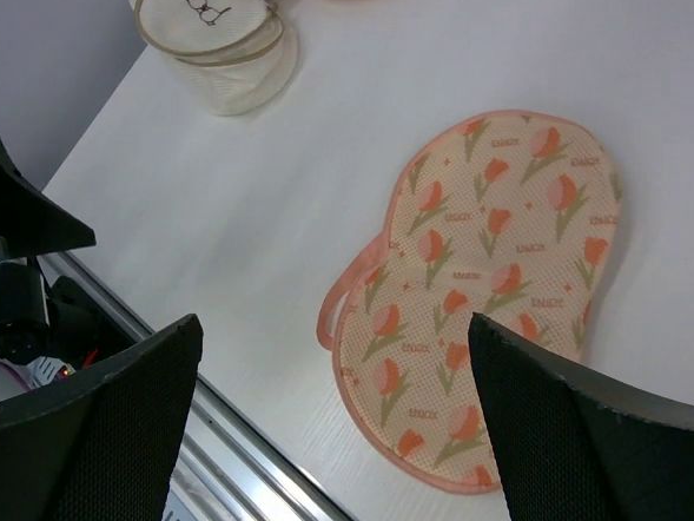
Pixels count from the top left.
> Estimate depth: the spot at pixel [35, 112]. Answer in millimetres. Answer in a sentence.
The range from the camera to the spot at pixel [35, 112] is 679 mm.
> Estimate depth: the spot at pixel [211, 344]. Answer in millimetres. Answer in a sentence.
Measured from the camera, the spot at pixel [211, 344] is 489 mm away.
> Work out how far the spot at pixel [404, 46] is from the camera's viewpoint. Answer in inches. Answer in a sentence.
The spot at pixel [404, 46] lies at roughly 20.6 in from the camera.
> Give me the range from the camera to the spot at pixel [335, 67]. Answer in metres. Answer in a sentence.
The spot at pixel [335, 67] lies at roughly 0.551 m from the camera.
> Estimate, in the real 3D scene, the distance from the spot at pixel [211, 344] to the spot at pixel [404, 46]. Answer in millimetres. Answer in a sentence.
Between the spot at pixel [211, 344] and the spot at pixel [404, 46], the distance is 396 mm.
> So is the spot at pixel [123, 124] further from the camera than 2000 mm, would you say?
no
